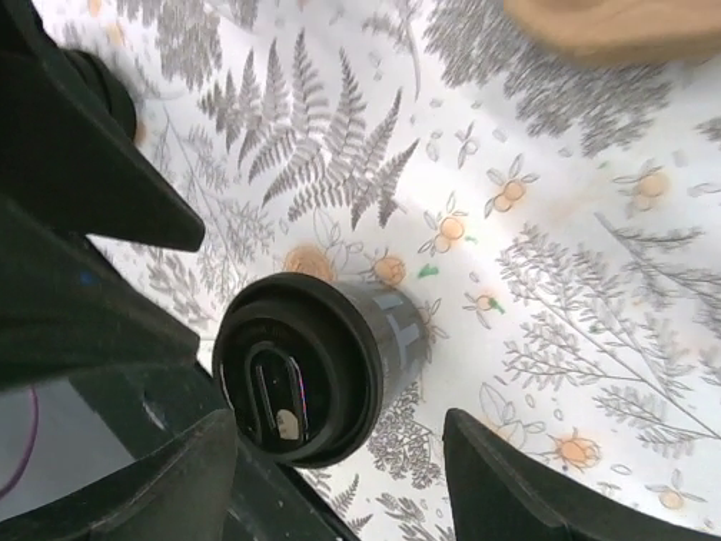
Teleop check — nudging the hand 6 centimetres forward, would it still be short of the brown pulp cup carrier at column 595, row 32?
Yes.
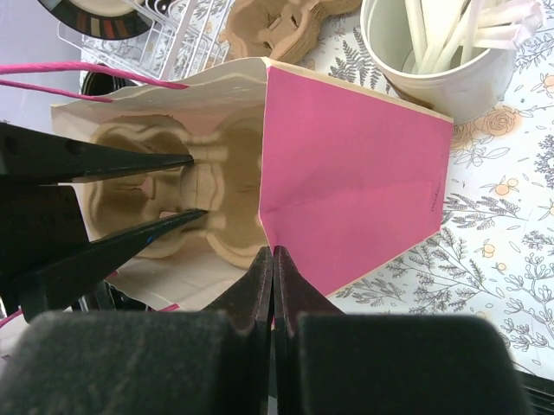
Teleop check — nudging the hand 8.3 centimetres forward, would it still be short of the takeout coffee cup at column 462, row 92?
Yes.
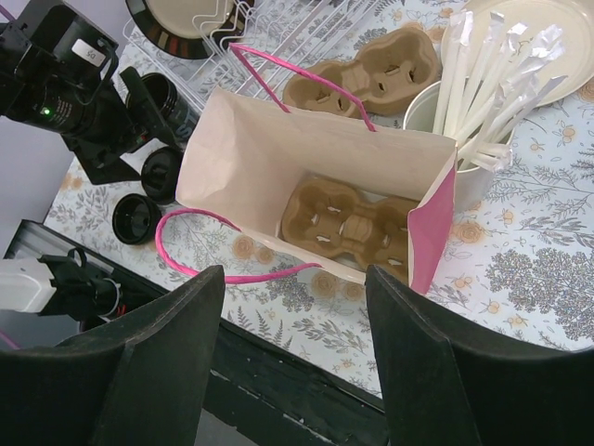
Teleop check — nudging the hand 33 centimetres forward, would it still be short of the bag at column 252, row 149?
No.
